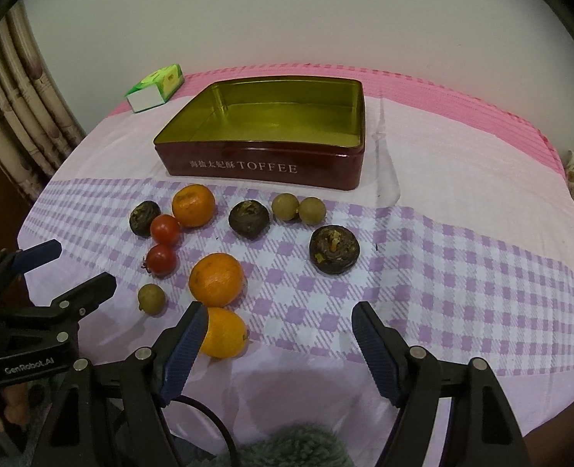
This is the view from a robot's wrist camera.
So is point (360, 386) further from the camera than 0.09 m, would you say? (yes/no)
Yes.

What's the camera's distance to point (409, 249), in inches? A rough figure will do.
About 7 in.

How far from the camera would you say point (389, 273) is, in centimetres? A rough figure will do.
About 17 cm.

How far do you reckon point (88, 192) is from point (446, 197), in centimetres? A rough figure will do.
About 50 cm.

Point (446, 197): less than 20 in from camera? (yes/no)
Yes.

